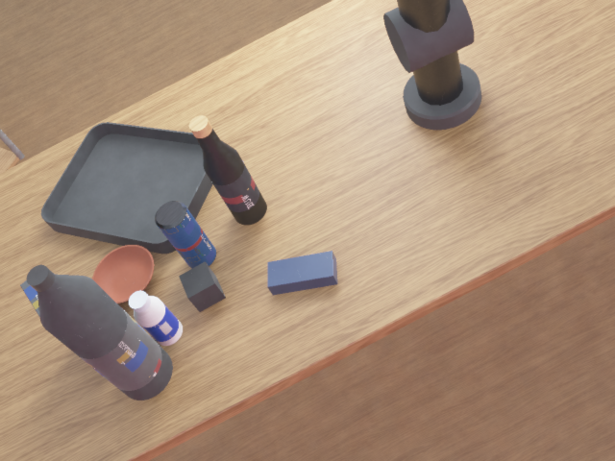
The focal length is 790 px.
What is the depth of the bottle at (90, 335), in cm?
103.3
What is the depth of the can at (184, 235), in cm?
125.9
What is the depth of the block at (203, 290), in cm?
124.1
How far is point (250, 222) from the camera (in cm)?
132.8
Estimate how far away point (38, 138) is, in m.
2.651
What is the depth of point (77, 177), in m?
1.512
